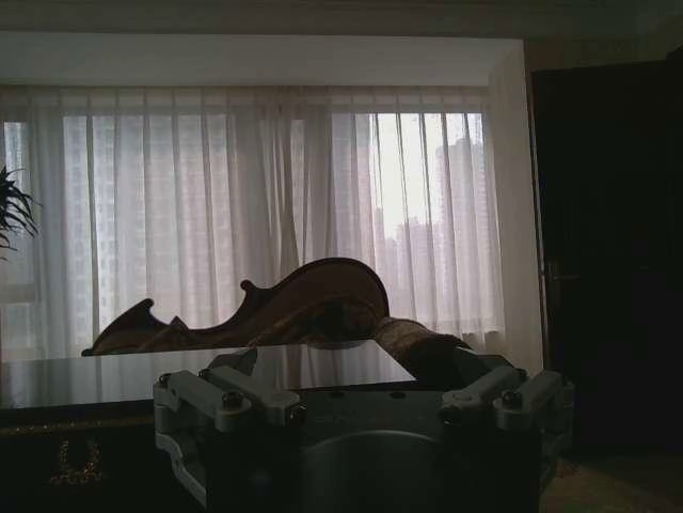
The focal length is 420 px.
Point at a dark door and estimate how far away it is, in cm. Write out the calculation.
Position in the image: (608, 258)
Edges: (608, 66), (608, 450)
Span in the image = 450 - 66 = 384 px
Actual span ≈ 193.0 cm
Distance = focal length · actual span / span in the image = 420 · 193.0 / 384 = 211.1 cm
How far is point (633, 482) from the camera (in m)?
1.795
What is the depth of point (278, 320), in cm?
225.0
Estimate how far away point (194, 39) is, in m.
2.095
